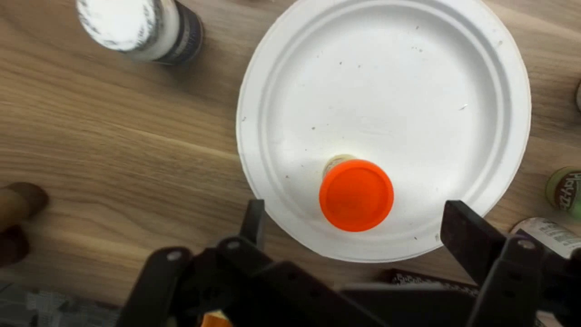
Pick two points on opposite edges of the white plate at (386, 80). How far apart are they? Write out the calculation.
True size ≈ 21.7 cm
Edges: (236, 131), (528, 131)
Apparent size = 528 − 236 = 292 px
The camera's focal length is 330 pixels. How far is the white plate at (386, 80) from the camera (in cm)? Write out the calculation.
Distance from the camera = focal length × true size / apparent size = 330 × 21.7 / 292 = 24.5 cm
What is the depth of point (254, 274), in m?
0.093
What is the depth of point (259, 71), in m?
0.240
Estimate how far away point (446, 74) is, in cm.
25.5
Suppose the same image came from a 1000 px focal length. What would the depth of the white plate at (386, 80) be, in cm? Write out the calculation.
Distance from the camera = focal length × true size / apparent size = 1000 × 21.7 / 292 = 74.3 cm
